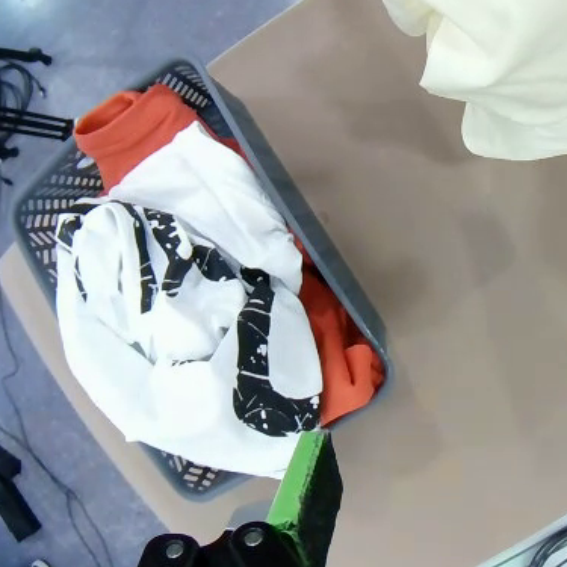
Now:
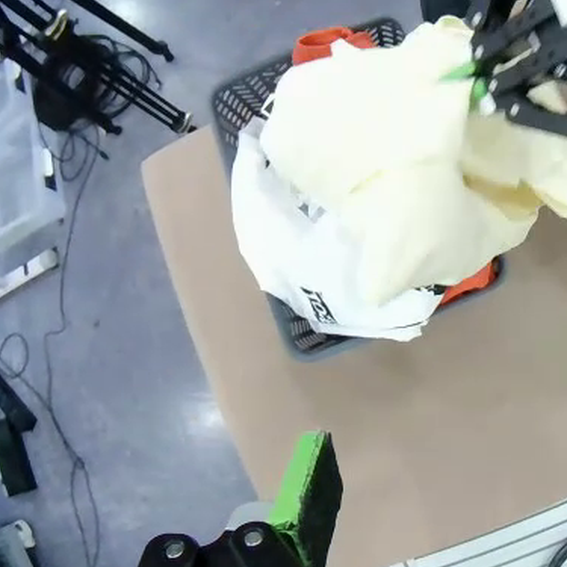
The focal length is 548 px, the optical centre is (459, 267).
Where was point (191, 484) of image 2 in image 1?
hidden
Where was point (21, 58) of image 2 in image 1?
out of view
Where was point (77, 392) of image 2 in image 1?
[49, 426]
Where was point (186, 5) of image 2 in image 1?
out of view
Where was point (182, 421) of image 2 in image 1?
hidden
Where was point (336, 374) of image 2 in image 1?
hidden
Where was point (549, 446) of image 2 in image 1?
[497, 494]
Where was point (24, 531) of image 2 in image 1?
out of view
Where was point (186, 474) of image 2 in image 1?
hidden
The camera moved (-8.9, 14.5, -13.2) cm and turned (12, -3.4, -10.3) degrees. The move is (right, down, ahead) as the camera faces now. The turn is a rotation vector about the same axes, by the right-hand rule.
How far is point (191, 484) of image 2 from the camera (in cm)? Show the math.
Same point in image 1: hidden, so can't triangulate
Estimated depth ≈ 144.1 cm
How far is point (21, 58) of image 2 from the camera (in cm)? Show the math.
Same point in image 1: out of view, so can't triangulate
Estimated depth ≈ 93.1 cm
